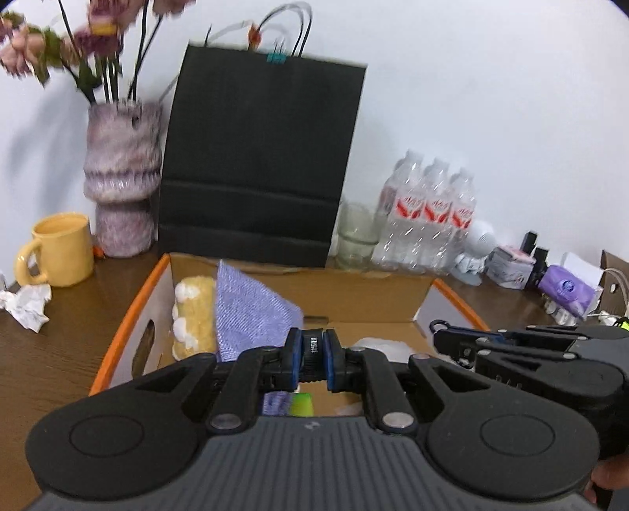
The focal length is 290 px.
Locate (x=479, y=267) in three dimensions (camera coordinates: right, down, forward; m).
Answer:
(0.375, 0.009, 0.589)

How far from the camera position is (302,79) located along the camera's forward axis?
13.24 inches

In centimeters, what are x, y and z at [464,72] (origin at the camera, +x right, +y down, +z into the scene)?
(30.3, -38.5, 44.1)

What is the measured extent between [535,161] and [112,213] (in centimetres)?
89.4

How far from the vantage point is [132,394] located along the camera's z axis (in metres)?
0.06

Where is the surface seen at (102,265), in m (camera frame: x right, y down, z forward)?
(-0.323, 0.003, 0.365)

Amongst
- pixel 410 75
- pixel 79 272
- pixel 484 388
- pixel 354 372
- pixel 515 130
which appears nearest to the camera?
pixel 484 388

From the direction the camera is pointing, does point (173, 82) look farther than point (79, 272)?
Yes

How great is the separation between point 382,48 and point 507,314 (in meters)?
0.55

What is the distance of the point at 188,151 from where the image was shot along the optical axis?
1.146ft

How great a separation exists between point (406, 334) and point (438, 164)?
32.7cm

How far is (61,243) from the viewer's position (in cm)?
27.3

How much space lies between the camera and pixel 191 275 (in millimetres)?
299

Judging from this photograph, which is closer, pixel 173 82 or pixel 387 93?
pixel 173 82

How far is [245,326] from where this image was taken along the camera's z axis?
0.715 ft

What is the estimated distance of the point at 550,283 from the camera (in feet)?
1.61

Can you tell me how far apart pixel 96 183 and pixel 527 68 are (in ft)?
2.94

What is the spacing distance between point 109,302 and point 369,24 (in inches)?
23.50

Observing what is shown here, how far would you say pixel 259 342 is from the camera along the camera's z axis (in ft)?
0.72

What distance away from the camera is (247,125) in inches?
13.83

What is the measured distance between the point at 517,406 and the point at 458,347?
0.425ft

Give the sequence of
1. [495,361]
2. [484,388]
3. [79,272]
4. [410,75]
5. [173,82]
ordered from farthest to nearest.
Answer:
[410,75], [173,82], [79,272], [495,361], [484,388]
